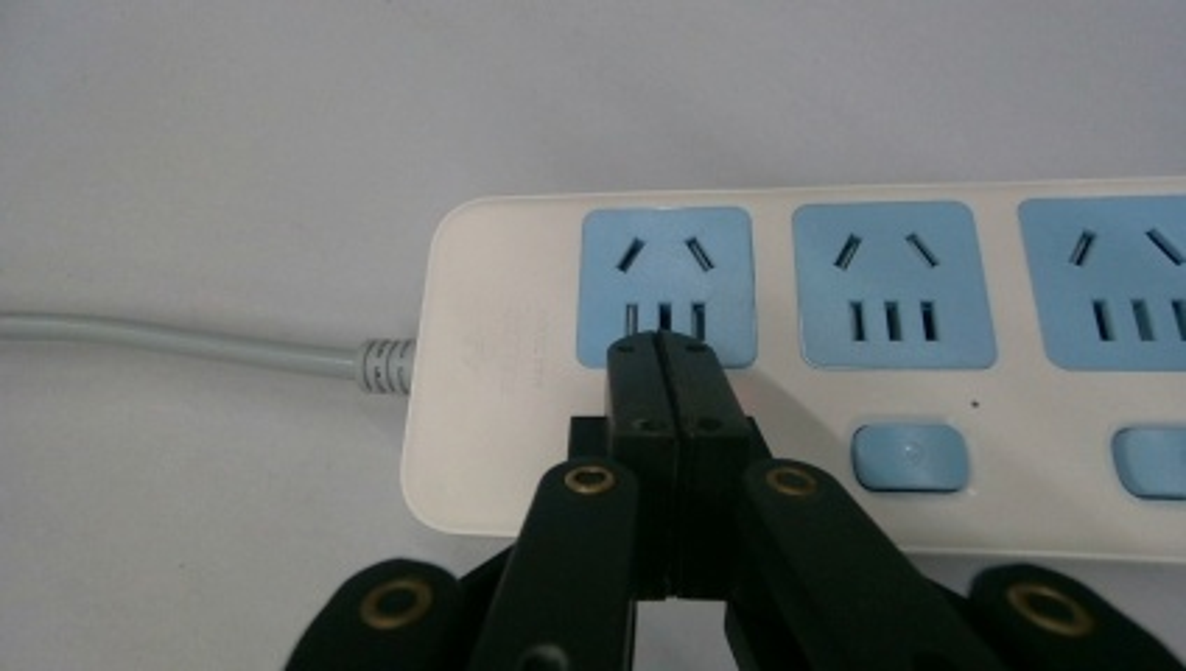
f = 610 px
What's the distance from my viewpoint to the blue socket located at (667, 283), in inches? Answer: 4.6 in
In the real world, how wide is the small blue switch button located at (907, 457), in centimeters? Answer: 1.1 cm
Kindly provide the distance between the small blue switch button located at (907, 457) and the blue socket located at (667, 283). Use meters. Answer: 0.052 m
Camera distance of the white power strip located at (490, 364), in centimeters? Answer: 11.7 cm
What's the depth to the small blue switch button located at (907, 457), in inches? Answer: 4.0 in
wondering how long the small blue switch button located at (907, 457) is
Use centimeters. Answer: 1.8 cm
